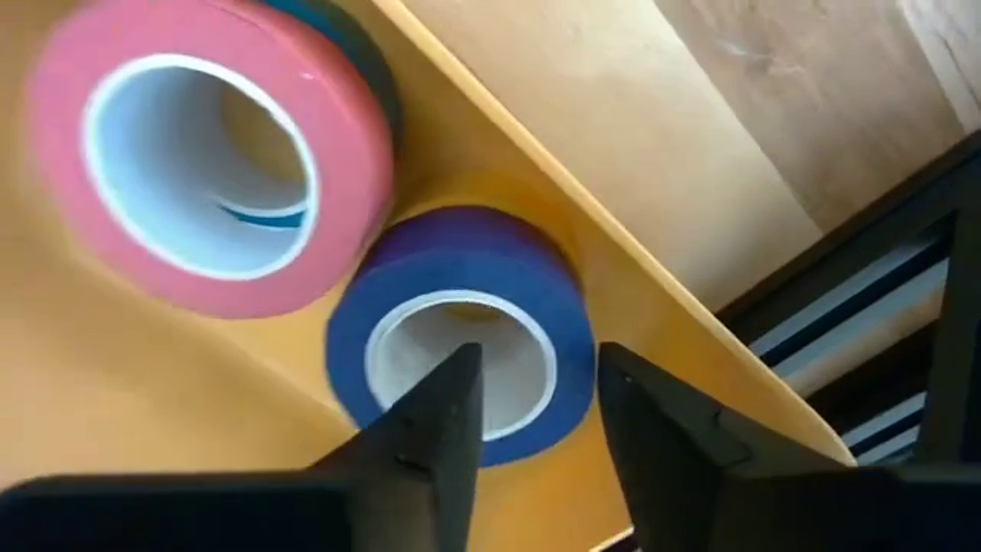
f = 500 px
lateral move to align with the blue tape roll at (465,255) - 1.7 cm left
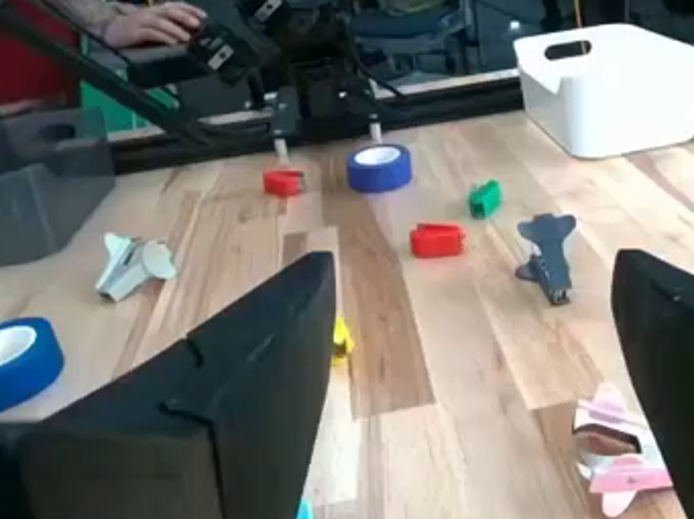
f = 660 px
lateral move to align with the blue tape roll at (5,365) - 25.0 cm left
